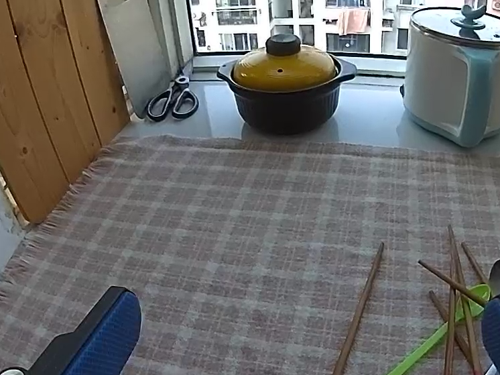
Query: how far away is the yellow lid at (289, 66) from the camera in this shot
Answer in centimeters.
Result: 54.2 centimeters
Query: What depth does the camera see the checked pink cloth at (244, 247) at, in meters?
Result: 0.412 meters
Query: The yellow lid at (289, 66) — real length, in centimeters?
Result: 13.9 centimeters
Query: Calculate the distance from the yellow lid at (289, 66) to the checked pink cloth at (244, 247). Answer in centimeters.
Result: 25.9 centimeters
